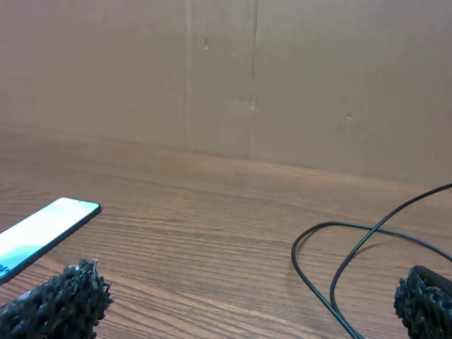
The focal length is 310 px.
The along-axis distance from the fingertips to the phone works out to 0.201 metres.
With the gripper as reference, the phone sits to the left.
